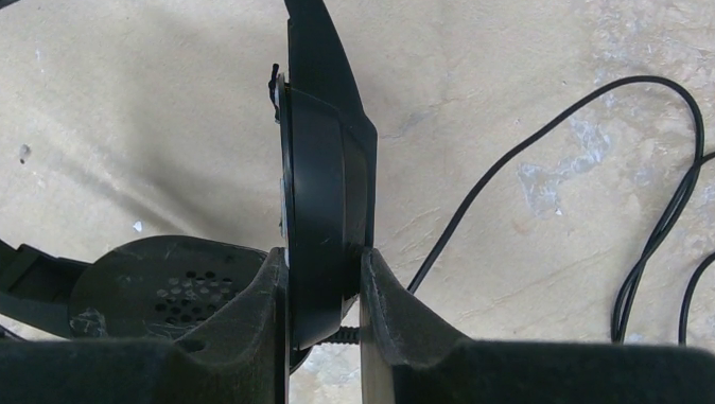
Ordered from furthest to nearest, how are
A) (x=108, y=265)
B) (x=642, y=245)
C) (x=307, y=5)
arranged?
(x=642, y=245), (x=108, y=265), (x=307, y=5)

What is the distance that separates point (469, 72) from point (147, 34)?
17.3cm

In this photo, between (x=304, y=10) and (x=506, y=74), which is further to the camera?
(x=506, y=74)

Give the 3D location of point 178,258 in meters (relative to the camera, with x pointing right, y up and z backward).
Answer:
(-0.072, -0.023, -0.180)

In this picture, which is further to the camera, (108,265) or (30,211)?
(30,211)

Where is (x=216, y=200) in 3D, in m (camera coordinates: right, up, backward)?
(-0.079, 0.001, -0.254)

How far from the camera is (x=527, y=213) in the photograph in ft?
0.883

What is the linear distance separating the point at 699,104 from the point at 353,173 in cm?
24.1

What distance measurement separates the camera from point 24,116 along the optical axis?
0.784 ft

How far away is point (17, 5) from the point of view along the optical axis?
23.1 cm

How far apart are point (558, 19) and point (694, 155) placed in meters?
0.112

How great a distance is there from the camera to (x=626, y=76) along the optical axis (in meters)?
0.262

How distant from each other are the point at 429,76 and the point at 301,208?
160 millimetres

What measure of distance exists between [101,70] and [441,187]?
0.643 feet

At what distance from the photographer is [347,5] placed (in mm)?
244

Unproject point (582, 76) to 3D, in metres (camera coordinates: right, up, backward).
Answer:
(0.123, 0.069, -0.260)

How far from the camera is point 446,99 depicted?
0.838 feet

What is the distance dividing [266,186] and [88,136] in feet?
0.331

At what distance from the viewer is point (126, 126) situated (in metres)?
0.244

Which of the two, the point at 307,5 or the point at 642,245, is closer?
the point at 307,5

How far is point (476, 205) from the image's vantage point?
26.6 cm

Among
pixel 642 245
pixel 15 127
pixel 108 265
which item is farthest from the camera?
pixel 642 245

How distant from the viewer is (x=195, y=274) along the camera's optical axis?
0.583 ft
